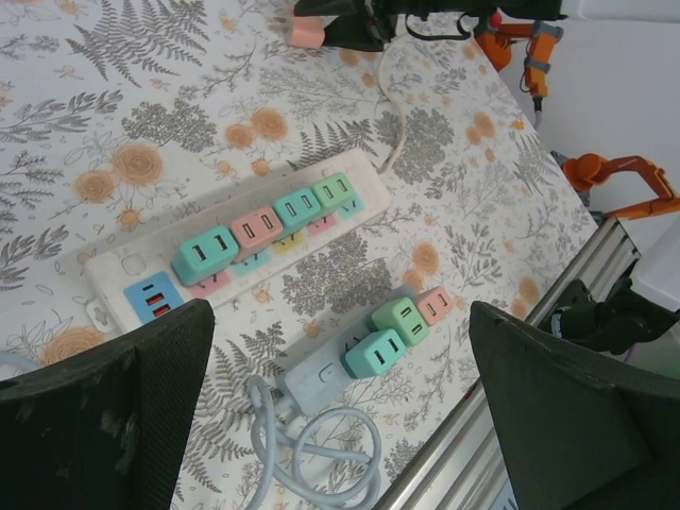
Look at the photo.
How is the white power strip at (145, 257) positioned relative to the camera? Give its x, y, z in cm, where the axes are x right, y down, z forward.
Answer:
(-14.9, 0.1, 32.4)
